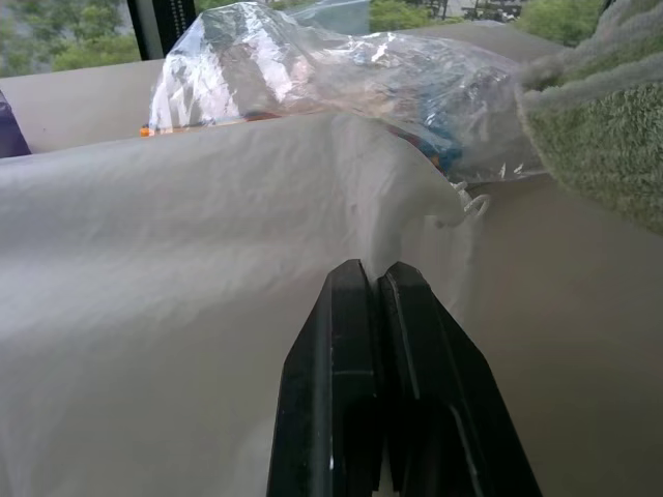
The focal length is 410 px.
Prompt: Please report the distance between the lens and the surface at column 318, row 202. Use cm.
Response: 12.3 centimeters from the camera.

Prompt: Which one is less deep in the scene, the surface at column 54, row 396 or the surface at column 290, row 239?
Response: I'd say the surface at column 54, row 396.

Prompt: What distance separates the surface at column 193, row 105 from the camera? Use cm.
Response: Estimated at 27.1 centimeters.

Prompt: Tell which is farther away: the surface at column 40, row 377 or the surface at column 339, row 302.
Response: My answer is the surface at column 40, row 377.

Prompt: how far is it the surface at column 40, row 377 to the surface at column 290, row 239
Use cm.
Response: Close to 7.0 centimeters.

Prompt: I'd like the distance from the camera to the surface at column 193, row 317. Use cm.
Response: Roughly 10.5 centimeters from the viewpoint.

